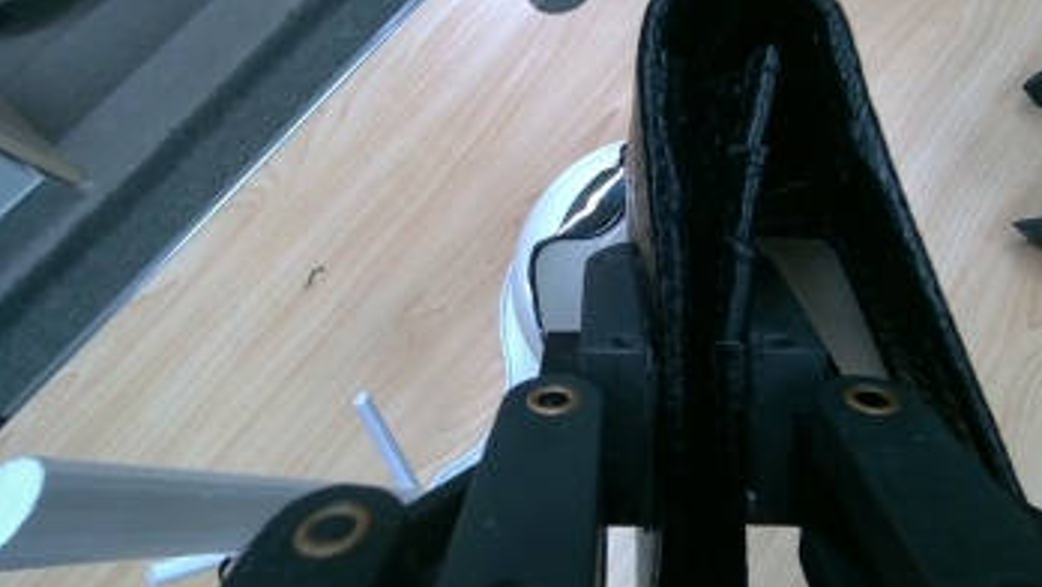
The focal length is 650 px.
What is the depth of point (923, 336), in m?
0.09
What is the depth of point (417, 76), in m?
0.47
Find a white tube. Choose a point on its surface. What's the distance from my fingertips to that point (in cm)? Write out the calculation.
Where the fingertips would meet: pixel (663, 304), depth ≈ 11.4 cm
White tube: pixel (106, 510), depth ≈ 13.2 cm
Ahead = object depth − fingertip depth = 13.2 − 11.4 = 1.8 cm
Right of the fingertips ≈ -11.2 cm
Down from the fingertips ≈ 4.4 cm
Total distance = √(ahead² + right² + down²) = √(1.8² + (-11.2)² + 4.4²) = 12.2 cm
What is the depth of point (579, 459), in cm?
6.3
